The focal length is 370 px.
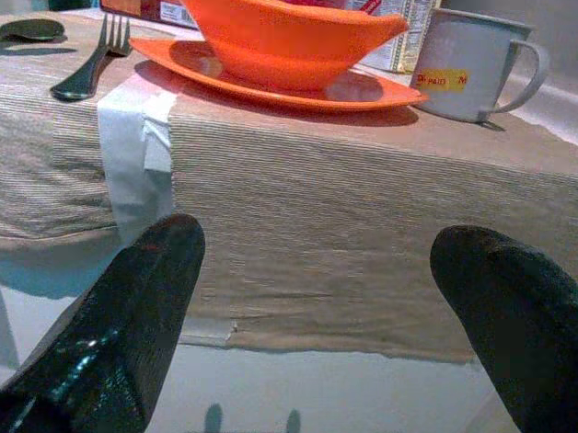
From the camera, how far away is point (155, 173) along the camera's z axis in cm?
21.5

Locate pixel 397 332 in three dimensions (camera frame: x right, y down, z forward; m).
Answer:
(0.095, 0.102, 0.325)

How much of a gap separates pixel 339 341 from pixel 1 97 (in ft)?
0.96

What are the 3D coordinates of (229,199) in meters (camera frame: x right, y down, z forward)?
(-0.036, -0.010, 0.228)

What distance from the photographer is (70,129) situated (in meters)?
0.19

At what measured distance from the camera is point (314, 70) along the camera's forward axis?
0.859 feet

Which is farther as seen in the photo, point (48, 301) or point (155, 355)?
point (48, 301)

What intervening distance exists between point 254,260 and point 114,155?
112mm

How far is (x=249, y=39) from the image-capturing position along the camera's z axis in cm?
24.1

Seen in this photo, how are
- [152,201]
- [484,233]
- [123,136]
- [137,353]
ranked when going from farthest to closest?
[152,201] > [123,136] > [484,233] > [137,353]

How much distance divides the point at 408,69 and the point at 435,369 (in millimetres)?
409

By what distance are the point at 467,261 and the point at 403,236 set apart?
0.17 metres

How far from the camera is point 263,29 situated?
0.755ft

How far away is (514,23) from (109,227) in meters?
0.33

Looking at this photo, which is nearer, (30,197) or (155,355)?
(155,355)

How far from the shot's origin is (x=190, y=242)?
8.9 centimetres

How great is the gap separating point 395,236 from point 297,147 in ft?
0.31

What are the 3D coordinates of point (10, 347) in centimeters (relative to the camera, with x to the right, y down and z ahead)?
(-24.1, 11.3, 32.2)

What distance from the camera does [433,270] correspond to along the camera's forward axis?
105 mm

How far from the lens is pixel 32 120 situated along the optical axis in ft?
0.61

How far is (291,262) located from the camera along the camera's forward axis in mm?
264

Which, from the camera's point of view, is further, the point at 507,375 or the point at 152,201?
the point at 152,201

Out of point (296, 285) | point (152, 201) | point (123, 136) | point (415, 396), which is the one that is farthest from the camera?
point (415, 396)
